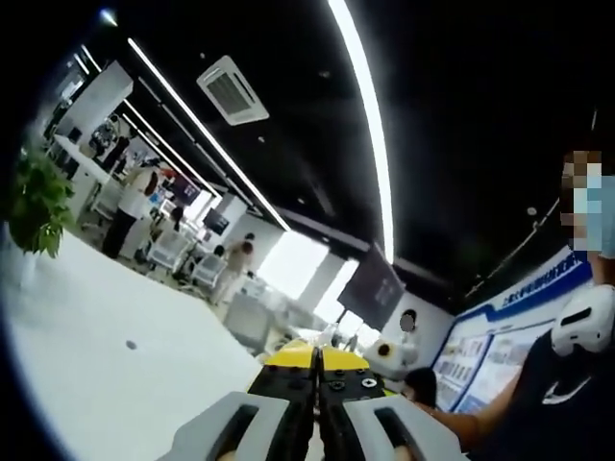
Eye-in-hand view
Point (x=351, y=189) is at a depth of 2880 millimetres.
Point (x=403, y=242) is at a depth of 3292 millimetres.
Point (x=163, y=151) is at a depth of 5123 millimetres.
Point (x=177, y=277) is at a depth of 3055 millimetres.
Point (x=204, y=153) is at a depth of 4311 millimetres.
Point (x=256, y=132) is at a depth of 2550 millimetres.
